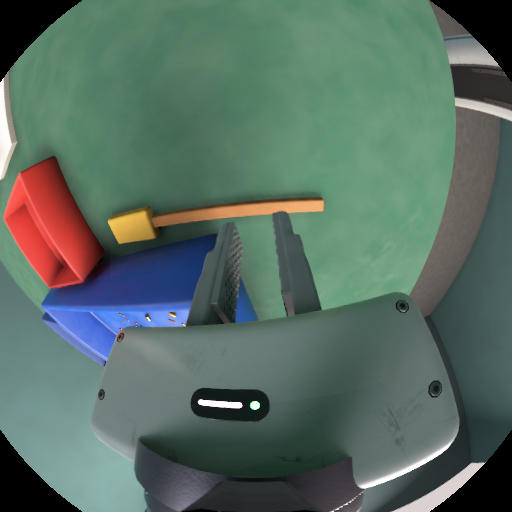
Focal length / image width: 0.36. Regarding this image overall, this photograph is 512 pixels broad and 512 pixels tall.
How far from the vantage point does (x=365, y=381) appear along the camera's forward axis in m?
0.028

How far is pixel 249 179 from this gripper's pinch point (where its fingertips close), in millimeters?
40

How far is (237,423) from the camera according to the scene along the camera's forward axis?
1.11 inches

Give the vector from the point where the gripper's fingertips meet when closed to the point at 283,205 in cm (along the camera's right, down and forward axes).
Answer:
(2.4, -1.7, 1.5)

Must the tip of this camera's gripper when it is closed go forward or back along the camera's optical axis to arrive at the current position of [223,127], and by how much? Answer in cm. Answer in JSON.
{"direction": "back", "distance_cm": 2.1}

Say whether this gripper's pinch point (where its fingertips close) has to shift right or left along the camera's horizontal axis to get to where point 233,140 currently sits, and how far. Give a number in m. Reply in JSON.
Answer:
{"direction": "left", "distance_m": 0.019}

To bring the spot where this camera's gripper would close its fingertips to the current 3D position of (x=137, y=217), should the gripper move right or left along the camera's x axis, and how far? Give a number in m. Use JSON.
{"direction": "left", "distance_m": 0.119}

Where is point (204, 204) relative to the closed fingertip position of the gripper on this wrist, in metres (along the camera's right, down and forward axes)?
(-0.049, -0.021, 0.023)

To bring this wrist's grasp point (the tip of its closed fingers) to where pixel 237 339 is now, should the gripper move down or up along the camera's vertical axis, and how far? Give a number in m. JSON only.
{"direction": "down", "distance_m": 0.050}

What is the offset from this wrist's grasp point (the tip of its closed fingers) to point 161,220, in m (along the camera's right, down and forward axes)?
(-0.094, -0.008, 0.023)

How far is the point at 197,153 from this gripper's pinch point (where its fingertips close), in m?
0.078

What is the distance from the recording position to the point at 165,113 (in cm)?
11.0

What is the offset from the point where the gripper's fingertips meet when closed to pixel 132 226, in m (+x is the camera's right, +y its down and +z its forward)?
(-0.130, -0.003, 0.020)

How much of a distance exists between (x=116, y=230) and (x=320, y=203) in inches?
8.45

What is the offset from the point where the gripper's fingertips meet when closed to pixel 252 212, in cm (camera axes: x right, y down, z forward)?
(-0.4, -1.1, 2.0)

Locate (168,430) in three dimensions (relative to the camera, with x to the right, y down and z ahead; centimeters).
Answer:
(-2.1, 4.2, 2.7)

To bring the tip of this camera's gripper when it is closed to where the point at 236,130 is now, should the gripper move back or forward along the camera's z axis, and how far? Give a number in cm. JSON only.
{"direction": "back", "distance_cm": 1.9}

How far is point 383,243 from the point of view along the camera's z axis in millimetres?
193
